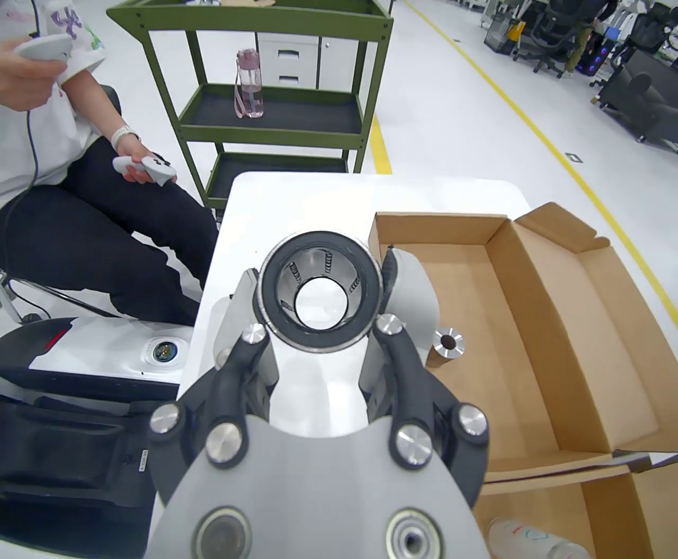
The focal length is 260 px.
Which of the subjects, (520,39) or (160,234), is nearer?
(160,234)

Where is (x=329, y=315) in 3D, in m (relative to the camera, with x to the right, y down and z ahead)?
(-0.004, 0.069, 0.353)

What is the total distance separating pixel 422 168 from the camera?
4.736 ft

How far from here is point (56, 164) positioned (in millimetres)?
472

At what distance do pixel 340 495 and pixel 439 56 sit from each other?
341.2cm

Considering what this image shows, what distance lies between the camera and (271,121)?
91.6 centimetres

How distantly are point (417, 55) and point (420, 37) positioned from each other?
2.012 feet

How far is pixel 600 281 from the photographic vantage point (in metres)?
0.397

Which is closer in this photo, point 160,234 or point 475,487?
point 475,487

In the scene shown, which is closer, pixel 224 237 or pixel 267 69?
pixel 224 237

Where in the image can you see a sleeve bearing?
[320, 261]

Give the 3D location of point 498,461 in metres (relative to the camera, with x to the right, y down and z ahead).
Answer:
(0.177, 0.206, 0.247)

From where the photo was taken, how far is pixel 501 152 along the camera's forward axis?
156.8 cm

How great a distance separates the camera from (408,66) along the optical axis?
223.3 cm

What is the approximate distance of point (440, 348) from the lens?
0.921ft

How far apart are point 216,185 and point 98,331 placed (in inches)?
28.64

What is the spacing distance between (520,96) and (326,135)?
7.656 ft

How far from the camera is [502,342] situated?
335 millimetres
